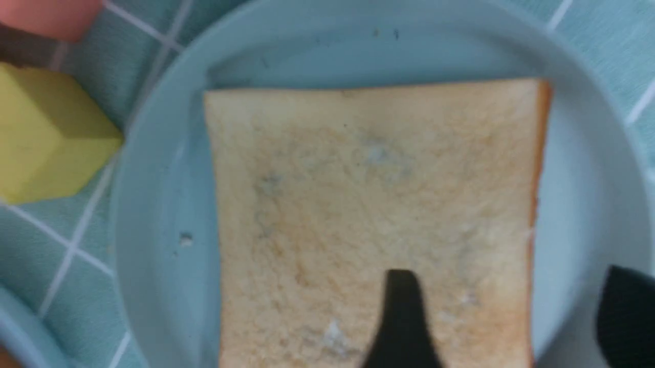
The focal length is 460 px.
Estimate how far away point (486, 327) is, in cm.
15.8
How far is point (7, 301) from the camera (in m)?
0.20
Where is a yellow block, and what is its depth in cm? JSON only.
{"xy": [45, 138], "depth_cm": 16.0}
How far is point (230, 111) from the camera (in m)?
0.16
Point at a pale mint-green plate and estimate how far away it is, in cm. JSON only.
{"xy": [163, 204], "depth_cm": 18.8}
